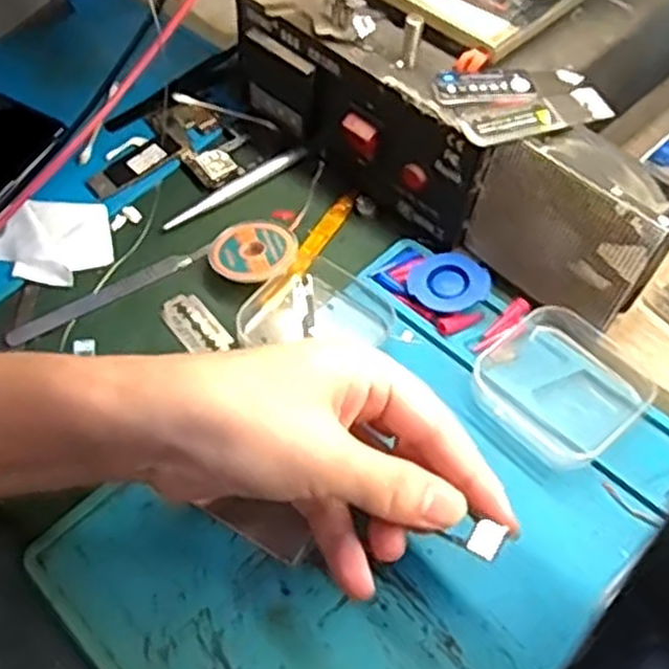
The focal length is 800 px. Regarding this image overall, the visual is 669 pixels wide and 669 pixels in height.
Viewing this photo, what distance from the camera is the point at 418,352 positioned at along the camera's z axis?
1.301ft

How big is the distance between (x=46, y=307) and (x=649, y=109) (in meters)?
0.37

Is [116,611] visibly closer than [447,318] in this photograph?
Yes

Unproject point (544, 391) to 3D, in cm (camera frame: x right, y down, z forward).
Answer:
(9.4, 2.5, 38.7)

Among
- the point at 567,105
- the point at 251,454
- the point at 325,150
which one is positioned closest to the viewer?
the point at 251,454

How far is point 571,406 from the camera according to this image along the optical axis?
1.256 feet

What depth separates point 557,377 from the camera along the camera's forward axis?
1.283 ft

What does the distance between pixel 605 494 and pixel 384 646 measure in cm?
11.5

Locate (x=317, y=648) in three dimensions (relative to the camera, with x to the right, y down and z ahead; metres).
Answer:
(-0.008, 0.121, 0.322)

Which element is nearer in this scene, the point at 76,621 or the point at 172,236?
the point at 76,621

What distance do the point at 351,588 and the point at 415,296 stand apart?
6.17 inches

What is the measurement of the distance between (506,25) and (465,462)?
200 millimetres

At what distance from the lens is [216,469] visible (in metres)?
0.27

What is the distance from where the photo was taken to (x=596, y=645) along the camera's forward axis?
0.905 ft

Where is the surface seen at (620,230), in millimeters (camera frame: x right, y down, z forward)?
(118, -44, 356)

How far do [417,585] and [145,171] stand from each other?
0.27m

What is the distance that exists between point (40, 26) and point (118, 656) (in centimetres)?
41.8

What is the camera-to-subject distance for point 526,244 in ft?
1.29

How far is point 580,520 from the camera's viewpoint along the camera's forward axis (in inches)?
14.16

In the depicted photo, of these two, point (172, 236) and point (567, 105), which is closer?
point (567, 105)

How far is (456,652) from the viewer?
327mm

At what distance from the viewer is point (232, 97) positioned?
0.50 meters

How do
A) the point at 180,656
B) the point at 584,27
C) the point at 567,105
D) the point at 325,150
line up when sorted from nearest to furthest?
1. the point at 180,656
2. the point at 567,105
3. the point at 584,27
4. the point at 325,150
